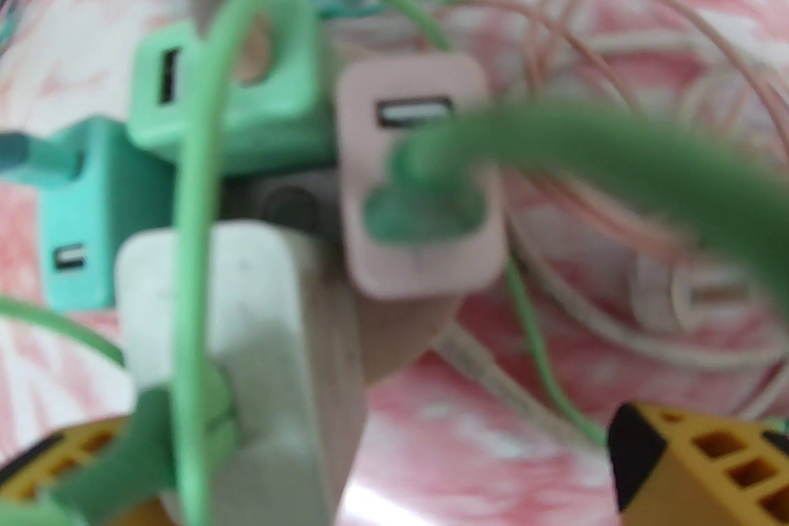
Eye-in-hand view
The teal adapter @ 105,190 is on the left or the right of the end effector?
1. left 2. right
1. left
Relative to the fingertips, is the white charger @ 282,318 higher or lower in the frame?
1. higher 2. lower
1. higher
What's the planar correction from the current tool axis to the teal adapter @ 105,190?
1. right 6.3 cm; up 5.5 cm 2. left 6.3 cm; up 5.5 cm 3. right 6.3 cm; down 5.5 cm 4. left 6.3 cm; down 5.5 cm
2. left 6.3 cm; up 5.5 cm
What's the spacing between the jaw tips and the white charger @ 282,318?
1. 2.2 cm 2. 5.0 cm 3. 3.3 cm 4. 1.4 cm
2. 5.0 cm
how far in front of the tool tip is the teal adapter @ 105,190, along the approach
1.2 cm
